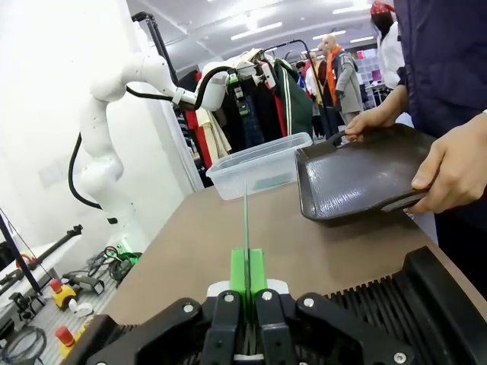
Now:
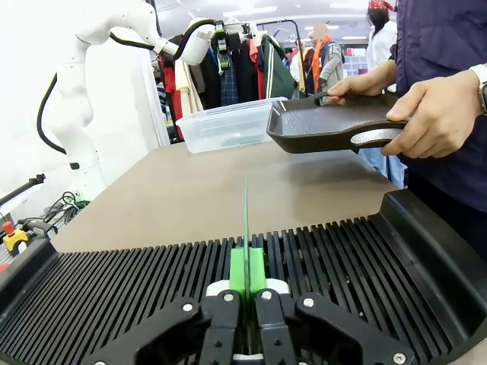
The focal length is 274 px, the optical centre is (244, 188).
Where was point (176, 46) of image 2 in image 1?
[195, 95]
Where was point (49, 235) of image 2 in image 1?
[97, 289]
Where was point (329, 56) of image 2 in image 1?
[342, 67]
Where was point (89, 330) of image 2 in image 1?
out of view
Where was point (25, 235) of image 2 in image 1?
[72, 290]
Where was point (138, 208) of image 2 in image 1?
[183, 270]
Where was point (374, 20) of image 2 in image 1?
[379, 26]
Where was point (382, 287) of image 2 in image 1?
hidden
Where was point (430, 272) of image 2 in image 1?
[440, 331]
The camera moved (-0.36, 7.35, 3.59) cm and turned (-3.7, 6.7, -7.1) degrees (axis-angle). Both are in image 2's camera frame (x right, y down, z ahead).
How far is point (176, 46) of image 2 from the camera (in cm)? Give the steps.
In image 1: (195, 95)
Lens distortion: too large to triangulate
Estimated depth ≈ 86.0 cm
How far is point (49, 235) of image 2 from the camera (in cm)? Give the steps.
In image 1: (97, 289)
Lens distortion: too large to triangulate
Estimated depth ≈ 70.1 cm
